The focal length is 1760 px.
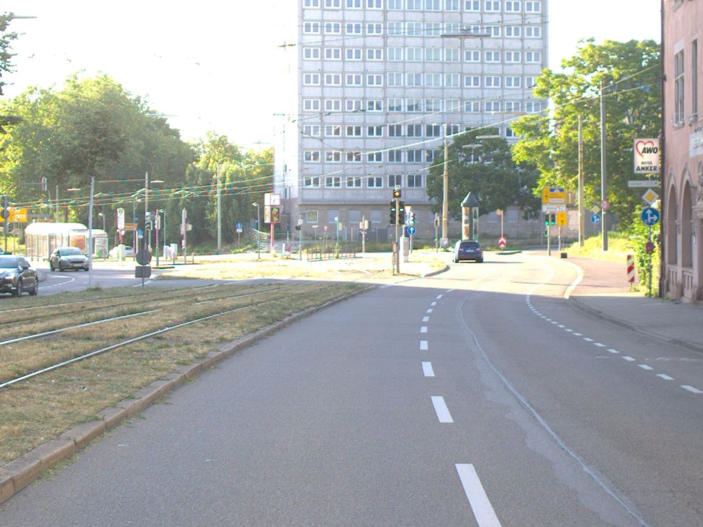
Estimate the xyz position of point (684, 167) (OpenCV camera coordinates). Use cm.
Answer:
(1028, -294, 5469)

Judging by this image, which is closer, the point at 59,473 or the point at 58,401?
the point at 59,473

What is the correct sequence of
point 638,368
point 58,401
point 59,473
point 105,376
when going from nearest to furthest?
1. point 59,473
2. point 58,401
3. point 105,376
4. point 638,368

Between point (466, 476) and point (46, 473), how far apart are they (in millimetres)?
2775

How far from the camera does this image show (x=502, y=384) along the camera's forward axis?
67.6 feet

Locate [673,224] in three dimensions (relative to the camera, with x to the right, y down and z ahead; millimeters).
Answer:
(10203, -1220, 56048)

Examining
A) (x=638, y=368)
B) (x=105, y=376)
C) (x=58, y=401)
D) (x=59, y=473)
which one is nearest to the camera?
(x=59, y=473)

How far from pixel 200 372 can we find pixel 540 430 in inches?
227

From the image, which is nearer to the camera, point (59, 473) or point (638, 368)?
point (59, 473)

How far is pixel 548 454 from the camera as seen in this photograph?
521 inches

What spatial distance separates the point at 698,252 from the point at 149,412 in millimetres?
37772

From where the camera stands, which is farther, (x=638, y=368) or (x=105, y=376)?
(x=638, y=368)

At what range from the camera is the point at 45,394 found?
15911 mm

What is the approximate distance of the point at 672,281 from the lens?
58.5m

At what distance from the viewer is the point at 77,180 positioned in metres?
57.0

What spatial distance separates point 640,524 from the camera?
32.3ft

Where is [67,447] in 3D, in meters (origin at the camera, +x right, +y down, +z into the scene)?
(-1.99, 1.29, 12.29)

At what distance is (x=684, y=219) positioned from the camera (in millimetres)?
55102

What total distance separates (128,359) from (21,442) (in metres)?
8.81

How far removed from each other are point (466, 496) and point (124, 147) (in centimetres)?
4681

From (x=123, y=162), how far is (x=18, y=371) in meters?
39.7

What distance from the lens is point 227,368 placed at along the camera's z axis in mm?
21951

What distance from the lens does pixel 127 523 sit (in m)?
9.52
